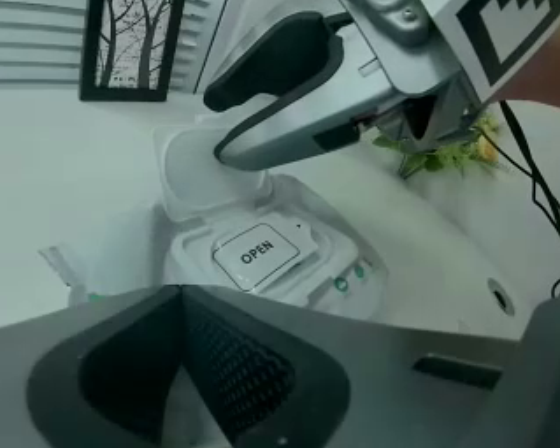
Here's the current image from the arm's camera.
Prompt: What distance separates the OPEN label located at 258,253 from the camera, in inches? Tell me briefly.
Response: Its depth is about 6.0 inches.

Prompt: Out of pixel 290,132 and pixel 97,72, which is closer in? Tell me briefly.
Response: Pixel 290,132 sits closer.

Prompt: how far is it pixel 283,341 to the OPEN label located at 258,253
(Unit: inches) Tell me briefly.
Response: I get 3.1 inches.

